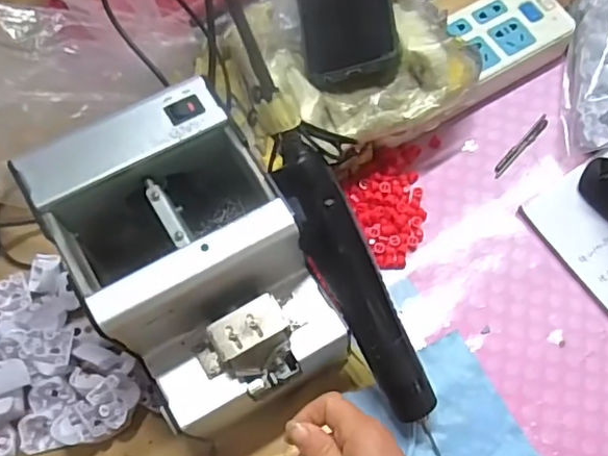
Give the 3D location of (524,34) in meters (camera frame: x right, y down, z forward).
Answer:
(0.214, -0.184, 0.566)

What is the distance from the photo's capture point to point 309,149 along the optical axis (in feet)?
1.252

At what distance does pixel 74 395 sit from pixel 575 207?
0.439 metres

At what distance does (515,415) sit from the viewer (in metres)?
0.429

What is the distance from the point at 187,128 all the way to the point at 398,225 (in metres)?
0.198

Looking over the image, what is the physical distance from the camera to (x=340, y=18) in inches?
25.16

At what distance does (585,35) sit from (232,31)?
1.118ft

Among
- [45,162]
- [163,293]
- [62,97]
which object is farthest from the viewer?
[62,97]

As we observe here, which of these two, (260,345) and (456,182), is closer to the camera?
(260,345)

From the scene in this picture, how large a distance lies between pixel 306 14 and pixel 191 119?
306 millimetres

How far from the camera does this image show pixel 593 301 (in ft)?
1.525

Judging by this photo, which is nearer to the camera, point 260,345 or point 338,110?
point 260,345

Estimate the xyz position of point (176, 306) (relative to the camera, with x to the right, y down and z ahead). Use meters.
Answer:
(-0.072, 0.048, 0.360)

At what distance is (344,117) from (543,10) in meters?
0.259

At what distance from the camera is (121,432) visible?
452mm

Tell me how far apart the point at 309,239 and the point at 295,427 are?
119 mm

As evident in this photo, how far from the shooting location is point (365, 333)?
0.397 m

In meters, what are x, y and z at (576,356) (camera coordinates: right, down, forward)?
(0.223, 0.105, 0.444)

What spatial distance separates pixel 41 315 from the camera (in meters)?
0.481

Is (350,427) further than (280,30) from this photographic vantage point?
No

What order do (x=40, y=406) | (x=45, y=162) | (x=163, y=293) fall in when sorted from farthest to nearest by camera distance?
(x=40, y=406)
(x=45, y=162)
(x=163, y=293)

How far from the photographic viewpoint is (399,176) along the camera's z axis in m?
0.529

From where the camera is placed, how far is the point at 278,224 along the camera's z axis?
1.170 feet
